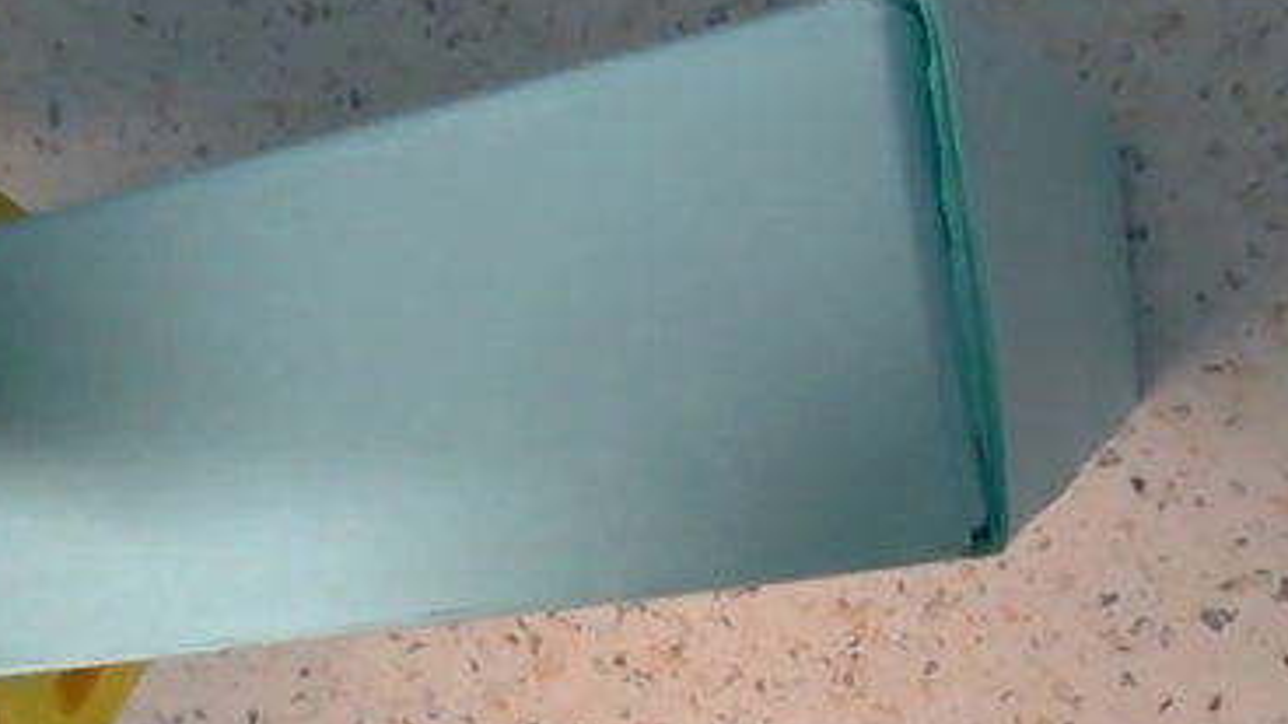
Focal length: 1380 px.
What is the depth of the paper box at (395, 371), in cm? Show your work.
Physical size ~ 3.9 cm
Edges: (363, 126), (428, 622)
Size in pixels = sqrt((428 - 363)**2 + (622 - 126)**2) = 500 px
Distance from the camera = focal length * physical size / size in pixels = 1380 * 3.9 / 500 = 10.8 cm
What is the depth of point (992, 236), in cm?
10.2
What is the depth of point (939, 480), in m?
0.095
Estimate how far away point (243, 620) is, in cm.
11.8
